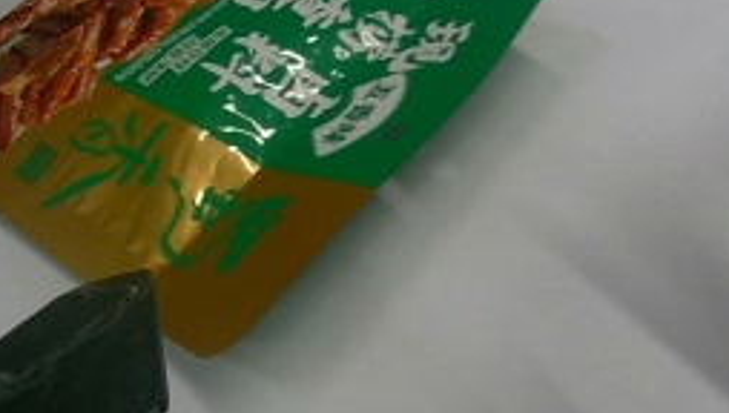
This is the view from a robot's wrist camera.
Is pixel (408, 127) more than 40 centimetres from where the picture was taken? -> nope
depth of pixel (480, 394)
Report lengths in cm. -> approximately 14.5 centimetres
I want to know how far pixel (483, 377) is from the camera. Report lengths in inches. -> approximately 5.8 inches
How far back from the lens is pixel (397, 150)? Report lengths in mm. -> approximately 172 millimetres
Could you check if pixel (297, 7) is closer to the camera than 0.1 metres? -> nope
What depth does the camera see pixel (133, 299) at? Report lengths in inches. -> approximately 3.1 inches
